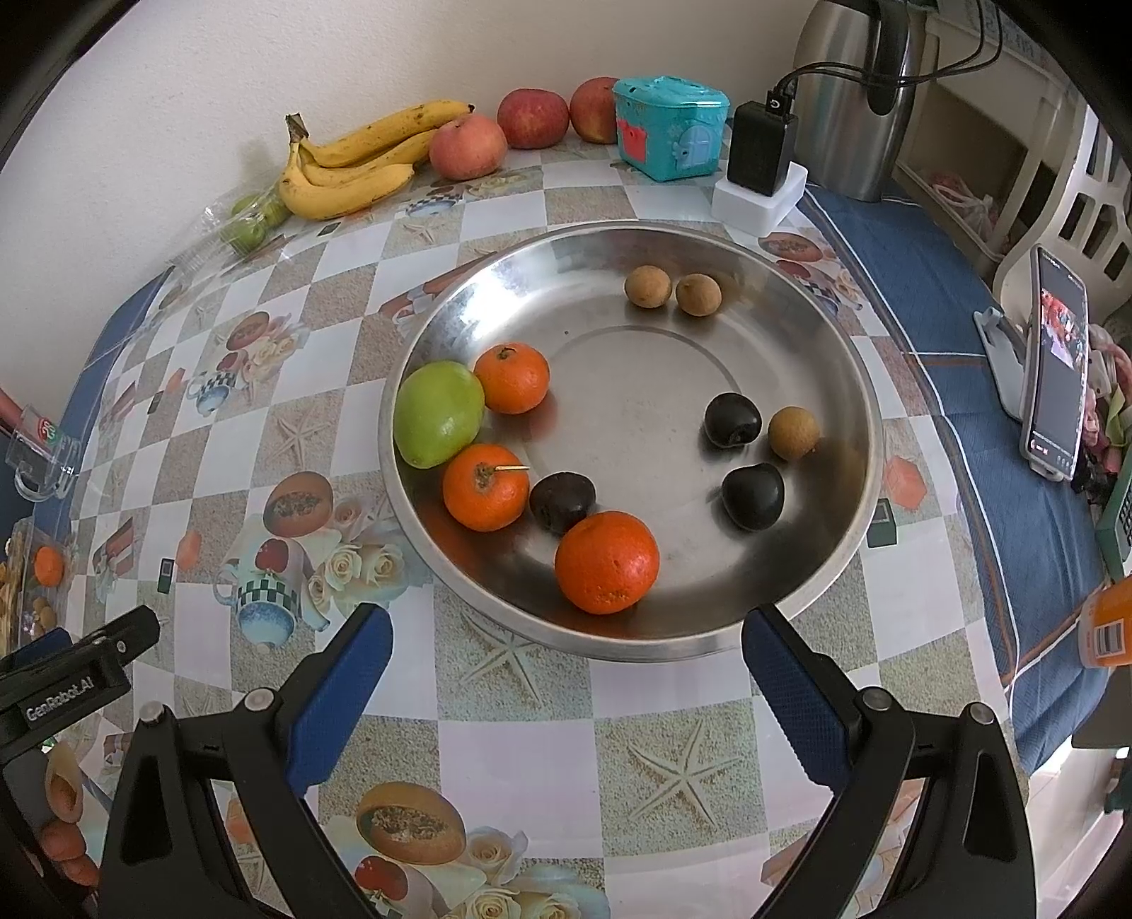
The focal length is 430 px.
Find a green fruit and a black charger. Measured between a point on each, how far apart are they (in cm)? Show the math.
Green fruit: pixel (438, 413), depth ≈ 16.8 cm
Black charger: pixel (768, 160), depth ≈ 21.0 cm
Gap in the image plane ≈ 27.1 cm
Depth gap = 21.0 − 16.8 = 4.2 cm
Distance = √(gap in the image plane² + depth gap²) = √(27.1² + 4.2²) = 27.4 cm
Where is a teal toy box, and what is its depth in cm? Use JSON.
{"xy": [670, 119], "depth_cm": 23.7}
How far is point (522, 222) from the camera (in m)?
0.281
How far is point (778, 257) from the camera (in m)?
0.249
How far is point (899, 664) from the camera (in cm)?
14.5
